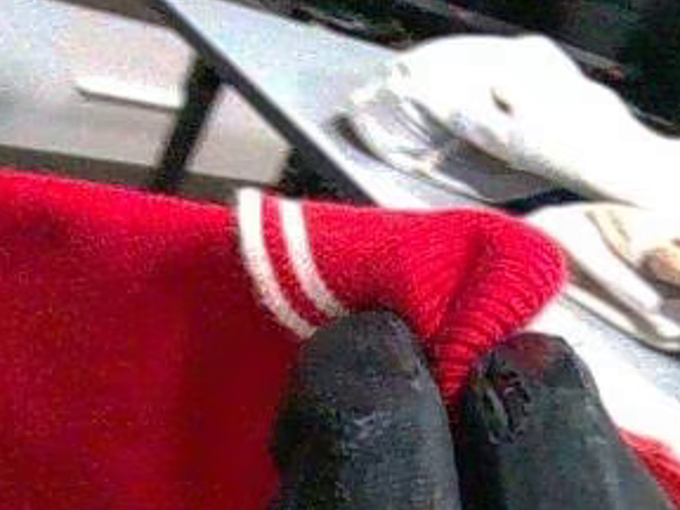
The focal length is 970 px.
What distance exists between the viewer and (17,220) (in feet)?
0.39

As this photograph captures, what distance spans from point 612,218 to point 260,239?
55.3cm

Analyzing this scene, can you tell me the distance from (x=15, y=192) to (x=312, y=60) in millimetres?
722

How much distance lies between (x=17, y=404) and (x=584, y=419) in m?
0.08

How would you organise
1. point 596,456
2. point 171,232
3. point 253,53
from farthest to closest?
1. point 253,53
2. point 171,232
3. point 596,456

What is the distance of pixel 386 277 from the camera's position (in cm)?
9.3

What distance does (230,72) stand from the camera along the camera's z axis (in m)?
0.75

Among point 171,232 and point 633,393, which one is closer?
point 171,232

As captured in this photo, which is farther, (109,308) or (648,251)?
(648,251)

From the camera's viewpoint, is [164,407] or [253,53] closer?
[164,407]

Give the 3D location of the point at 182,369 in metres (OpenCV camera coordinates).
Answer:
(-0.018, 0.013, 0.112)

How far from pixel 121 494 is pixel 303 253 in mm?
47

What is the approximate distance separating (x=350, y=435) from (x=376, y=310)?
0.94 inches

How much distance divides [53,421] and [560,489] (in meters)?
0.08

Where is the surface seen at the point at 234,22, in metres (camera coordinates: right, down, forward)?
(-0.089, -0.197, 0.831)

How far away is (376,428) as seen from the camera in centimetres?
6.9

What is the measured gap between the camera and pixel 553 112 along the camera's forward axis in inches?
27.25

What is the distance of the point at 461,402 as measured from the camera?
0.265 feet

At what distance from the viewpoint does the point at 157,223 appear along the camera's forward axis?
0.363 feet

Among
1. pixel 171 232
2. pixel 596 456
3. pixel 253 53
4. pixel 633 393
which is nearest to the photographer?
pixel 596 456

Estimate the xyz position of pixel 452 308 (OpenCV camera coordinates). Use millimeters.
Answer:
(11, 5, 91)

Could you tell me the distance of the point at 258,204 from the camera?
0.330 feet

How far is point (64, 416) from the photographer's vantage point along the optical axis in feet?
0.40
